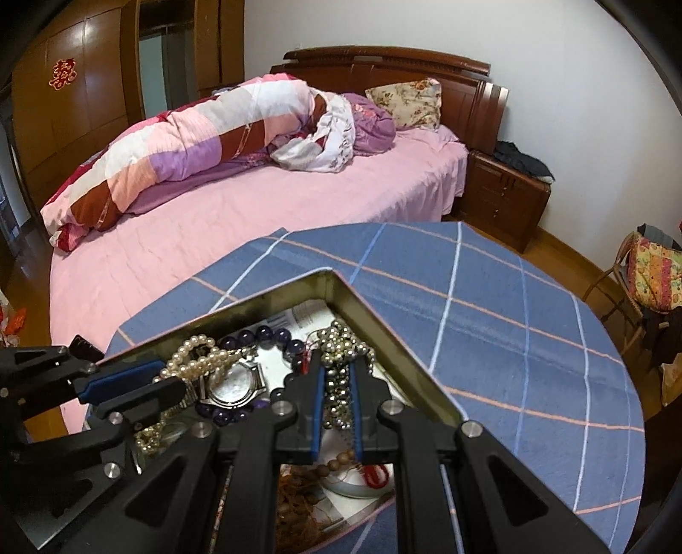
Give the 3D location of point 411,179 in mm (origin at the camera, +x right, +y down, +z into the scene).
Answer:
(275, -387, 819)

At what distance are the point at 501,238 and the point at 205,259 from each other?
5.107 ft

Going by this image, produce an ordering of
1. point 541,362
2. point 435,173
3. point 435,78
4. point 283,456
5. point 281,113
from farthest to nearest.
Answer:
point 435,78 > point 435,173 > point 281,113 > point 541,362 > point 283,456

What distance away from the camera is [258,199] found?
641 millimetres

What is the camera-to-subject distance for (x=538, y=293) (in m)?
0.234

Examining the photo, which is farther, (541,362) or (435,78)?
(435,78)

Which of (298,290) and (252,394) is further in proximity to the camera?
(298,290)

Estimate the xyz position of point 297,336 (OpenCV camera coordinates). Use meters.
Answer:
(-0.027, 0.034, 0.199)

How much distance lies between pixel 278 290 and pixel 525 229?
1.576 metres

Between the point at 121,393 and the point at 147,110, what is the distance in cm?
355.8

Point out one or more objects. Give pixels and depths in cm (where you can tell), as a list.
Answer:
- wristwatch (237, 382): 15.4 cm
- blue checked cloth (512, 324): 20.8 cm
- bed (256, 222): 56.7 cm
- metallic bead strand (339, 367)

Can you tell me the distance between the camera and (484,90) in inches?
39.21

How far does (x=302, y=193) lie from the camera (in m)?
0.671

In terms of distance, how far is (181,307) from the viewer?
8.11 inches

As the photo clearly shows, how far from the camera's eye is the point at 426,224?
30.7cm

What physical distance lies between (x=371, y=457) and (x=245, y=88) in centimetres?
94.0

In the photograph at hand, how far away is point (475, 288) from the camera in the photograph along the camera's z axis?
23.6 centimetres

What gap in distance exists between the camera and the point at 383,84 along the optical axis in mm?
1304
